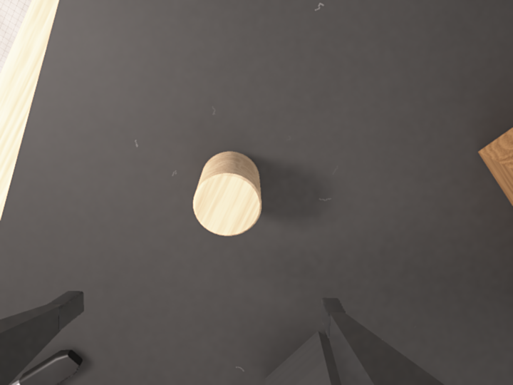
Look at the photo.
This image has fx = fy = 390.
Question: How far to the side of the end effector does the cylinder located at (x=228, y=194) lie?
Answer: 0.007 meters to the right

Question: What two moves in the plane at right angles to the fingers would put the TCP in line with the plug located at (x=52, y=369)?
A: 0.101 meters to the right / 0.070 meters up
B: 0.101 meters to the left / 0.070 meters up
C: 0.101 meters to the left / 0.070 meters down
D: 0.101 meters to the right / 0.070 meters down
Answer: C

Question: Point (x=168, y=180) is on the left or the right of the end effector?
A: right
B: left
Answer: B

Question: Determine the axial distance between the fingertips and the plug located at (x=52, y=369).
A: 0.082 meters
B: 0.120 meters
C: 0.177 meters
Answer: A

